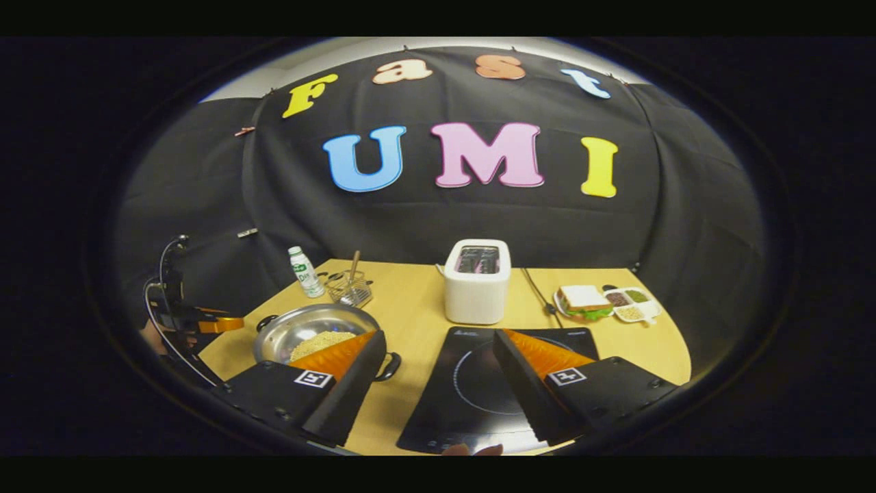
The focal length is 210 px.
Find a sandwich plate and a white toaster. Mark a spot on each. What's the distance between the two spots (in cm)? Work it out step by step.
Sandwich plate: pixel (582, 301), depth ≈ 35.3 cm
White toaster: pixel (477, 281), depth ≈ 33.6 cm
Gap across the image ≈ 25.2 cm
Depth gap = 35.3 − 33.6 = 1.7 cm
Straight-line distance = √(gap across the image² + depth gap²) = √(25.2² + 1.7²) = 25.3 cm
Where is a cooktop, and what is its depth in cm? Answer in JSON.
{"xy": [472, 384], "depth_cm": 23.6}
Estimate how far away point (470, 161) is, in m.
0.60
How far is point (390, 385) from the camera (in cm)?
26.1
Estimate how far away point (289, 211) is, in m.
0.66
